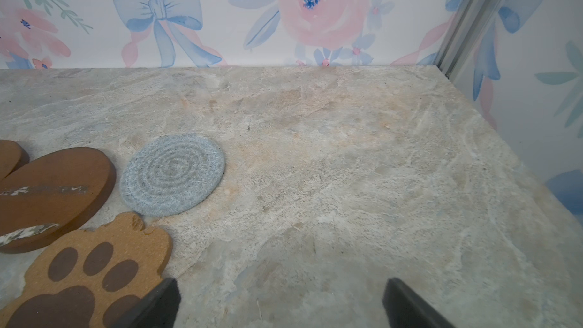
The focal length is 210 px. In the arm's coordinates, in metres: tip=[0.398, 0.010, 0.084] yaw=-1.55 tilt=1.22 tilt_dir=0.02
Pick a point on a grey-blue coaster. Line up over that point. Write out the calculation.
Grey-blue coaster: pixel (172, 174)
Spot straight below the gripper: (280, 323)
Offset right in the image ≈ -0.110 m
Offset up in the image ≈ 0.120 m
Image right, in the arm's axes = (cos(yaw), sin(yaw)) = (cos(-1.55), sin(-1.55)) = (0.021, -1.000)
Image up, in the arm's axes = (-sin(yaw), cos(yaw)) = (1.000, 0.021)
Move = offset right * image right + offset up * image up = -0.110 * (0.021, -1.000) + 0.120 * (1.000, 0.021) = (0.118, 0.113) m
New position = tip + move = (0.398, 0.010) + (0.118, 0.113) = (0.516, 0.123) m
Distance to move = sqrt(0.118^2 + 0.113^2) = 0.163 m
Lined up already (within 0.02 m)? 0.163 >= 0.02, so no
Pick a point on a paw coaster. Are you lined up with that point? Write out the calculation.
Paw coaster: pixel (80, 284)
Spot straight below the gripper: (280, 323)
Offset right in the image ≈ -0.148 m
Offset up in the image ≈ 0.023 m
Image right, in the arm's axes = (cos(yaw), sin(yaw)) = (cos(-1.55), sin(-1.55)) = (0.021, -1.000)
Image up, in the arm's axes = (-sin(yaw), cos(yaw)) = (1.000, 0.021)
Move = offset right * image right + offset up * image up = -0.148 * (0.021, -1.000) + 0.023 * (1.000, 0.021) = (0.020, 0.148) m
New position = tip + move = (0.398, 0.010) + (0.020, 0.148) = (0.418, 0.158) m
Distance to move = sqrt(0.020^2 + 0.148^2) = 0.149 m
Lined up (within 0.02 m)? 0.149 >= 0.02, so no
